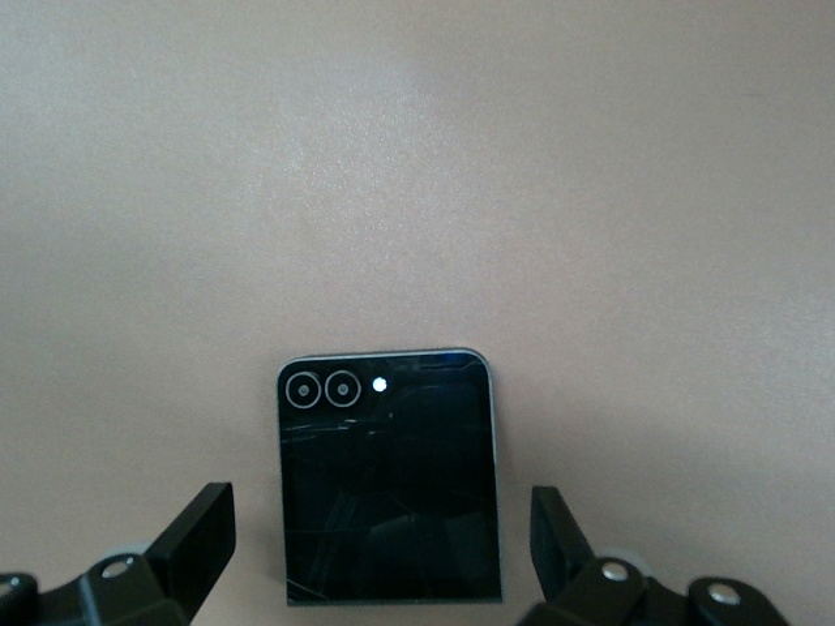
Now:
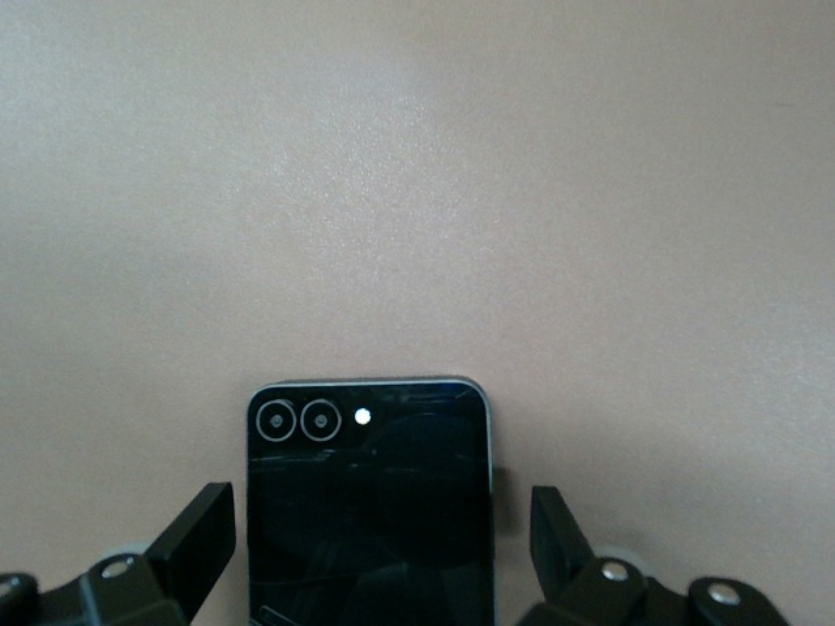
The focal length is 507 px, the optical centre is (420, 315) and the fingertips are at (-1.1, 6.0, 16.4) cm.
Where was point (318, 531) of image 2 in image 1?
[344, 486]
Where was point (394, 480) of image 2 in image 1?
[407, 446]
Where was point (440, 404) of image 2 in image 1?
[447, 372]
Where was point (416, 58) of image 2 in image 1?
[418, 59]
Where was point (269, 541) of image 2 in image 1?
[300, 495]
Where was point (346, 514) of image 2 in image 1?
[365, 472]
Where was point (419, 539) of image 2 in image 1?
[431, 491]
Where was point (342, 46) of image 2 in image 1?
[350, 49]
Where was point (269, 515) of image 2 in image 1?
[299, 473]
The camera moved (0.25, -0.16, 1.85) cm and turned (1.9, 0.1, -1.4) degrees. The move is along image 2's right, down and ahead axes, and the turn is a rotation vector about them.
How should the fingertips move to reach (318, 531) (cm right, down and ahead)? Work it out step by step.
Match in image 1: (344, 486)
Lens distortion: small
Without the rotation = (344, 486) rotated by (-1.9, -0.1, 1.4) degrees = (338, 503)
Disparity in y = 503 - 531 = -28 px
Pixels from centre = 503 - 315 = 188 px
Depth = (focal length × move down - pixels from centre × move ahead) / disparity = (507 × (-0.16) - 188 × 1.85) / (-28) = (-81.12 - 347.8) / (-28) = -428.92 / (-28) = 15.3 cm
Right of the camera = (x - centre x) × depth / focal length = (318 - 420) × 15.3 / 507 = -3.1 cm
Down from the camera = (y - centre y) × depth / focal length = (531 - 315) × 15.3 / 507 = 6.5 cm
Offset = (right, down, depth) - fingertips = (-3.1, 6.5, 15.3) - (-1.1, 6.0, 16.4) = (-2.0, 0.5, -1.1) cm
Would the fingertips close on that exact spot? maybe
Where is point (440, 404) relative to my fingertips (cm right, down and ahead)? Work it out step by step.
Match in image 1: (447, 372)
Lens distortion: small, but there's too little parallax to triangulate reliably
Estimated depth ≈ 15.0 cm
Right of the camera = (x - centre x) × depth / focal length = (440 - 420) × 15.0 / 507 = 0.6 cm
Down from the camera = (y - centre y) × depth / focal length = (404 - 315) × 15.0 / 507 = 2.6 cm
Offset = (right, down, depth) - fingertips = (0.6, 2.6, 15.0) - (-1.1, 6.0, 16.4) = (1.7, -3.4, -1.4) cm
Would the fingertips close on that exact spot? no
